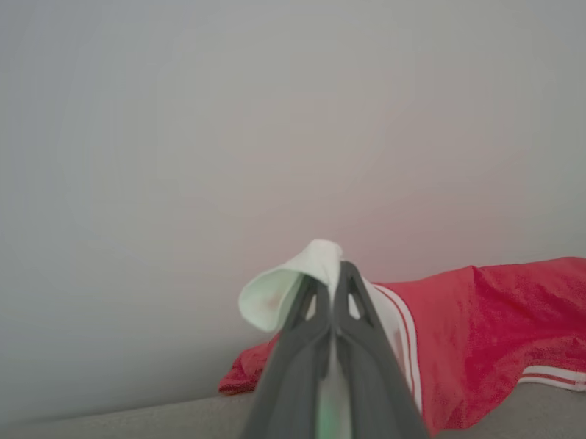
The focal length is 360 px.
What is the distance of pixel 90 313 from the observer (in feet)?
1.004

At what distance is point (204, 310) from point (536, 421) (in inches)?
10.05

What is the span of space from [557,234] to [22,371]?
1.672 ft

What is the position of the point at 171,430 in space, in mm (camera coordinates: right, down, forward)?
(-80, 140, 248)

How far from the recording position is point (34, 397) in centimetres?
33.4

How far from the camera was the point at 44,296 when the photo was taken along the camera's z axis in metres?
0.305

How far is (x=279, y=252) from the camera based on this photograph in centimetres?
30.1

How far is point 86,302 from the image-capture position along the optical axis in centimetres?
30.5

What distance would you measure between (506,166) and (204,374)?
33.4cm

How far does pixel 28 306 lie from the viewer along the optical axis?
12.06 inches

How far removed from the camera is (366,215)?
300mm

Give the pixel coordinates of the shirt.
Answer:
[529, 318]

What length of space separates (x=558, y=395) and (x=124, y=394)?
1.166 ft

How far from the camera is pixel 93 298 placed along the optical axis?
30.4 centimetres

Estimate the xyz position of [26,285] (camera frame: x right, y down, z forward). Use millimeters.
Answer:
(-209, 52, 303)
